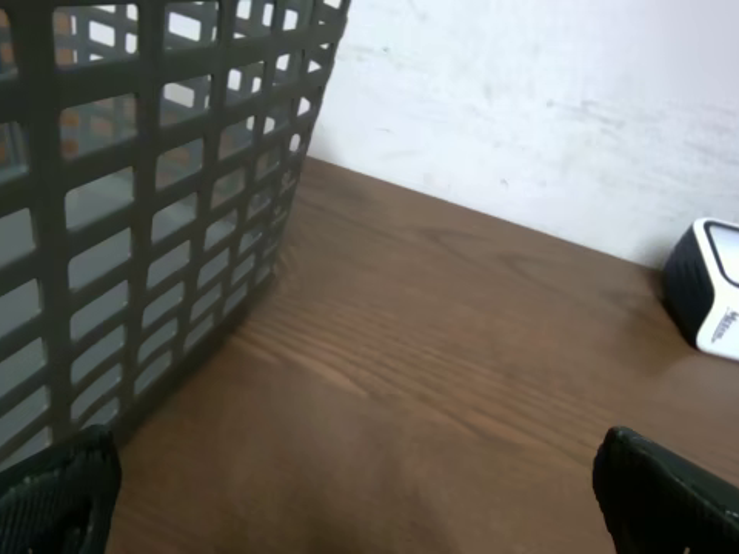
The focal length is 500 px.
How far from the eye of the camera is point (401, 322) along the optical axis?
396 mm

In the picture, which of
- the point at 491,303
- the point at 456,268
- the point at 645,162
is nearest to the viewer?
the point at 491,303

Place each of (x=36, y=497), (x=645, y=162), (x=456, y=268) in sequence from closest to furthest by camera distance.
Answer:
(x=36, y=497) → (x=456, y=268) → (x=645, y=162)

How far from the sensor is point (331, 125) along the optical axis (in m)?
0.604

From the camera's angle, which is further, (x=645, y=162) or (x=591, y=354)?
(x=645, y=162)

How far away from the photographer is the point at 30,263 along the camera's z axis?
0.128 meters

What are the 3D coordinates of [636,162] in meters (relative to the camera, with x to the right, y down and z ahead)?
(0.287, -0.124, 0.544)

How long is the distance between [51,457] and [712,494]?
0.096 metres

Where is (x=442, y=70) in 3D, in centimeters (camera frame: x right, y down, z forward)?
(7.9, -22.5, 54.4)

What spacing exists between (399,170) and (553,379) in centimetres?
32.4

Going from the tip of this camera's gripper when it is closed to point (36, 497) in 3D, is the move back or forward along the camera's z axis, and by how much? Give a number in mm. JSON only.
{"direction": "back", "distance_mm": 23}

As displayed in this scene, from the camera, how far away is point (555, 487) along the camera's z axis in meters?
0.303

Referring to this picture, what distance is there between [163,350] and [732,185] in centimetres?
58.0

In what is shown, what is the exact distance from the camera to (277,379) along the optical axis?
1.041 ft

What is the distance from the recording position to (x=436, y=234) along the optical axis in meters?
0.533

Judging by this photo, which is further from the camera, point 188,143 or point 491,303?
point 491,303

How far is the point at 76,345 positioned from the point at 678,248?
550mm

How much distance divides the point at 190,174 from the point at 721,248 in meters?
0.497

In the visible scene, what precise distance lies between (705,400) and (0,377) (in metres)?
0.469

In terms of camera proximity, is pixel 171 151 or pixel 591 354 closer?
pixel 171 151

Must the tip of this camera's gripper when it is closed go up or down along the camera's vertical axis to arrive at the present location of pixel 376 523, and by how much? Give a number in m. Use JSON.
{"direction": "down", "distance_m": 0.093}

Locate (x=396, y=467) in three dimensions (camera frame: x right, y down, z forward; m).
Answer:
(0.015, 0.109, 0.287)

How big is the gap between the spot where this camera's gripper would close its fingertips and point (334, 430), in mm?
211

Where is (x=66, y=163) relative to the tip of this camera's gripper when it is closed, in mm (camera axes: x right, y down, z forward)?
(-73, -63, 29)

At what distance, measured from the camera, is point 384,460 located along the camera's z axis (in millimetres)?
287

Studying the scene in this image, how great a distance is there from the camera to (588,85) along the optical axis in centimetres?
51.8

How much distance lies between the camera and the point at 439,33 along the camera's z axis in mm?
527
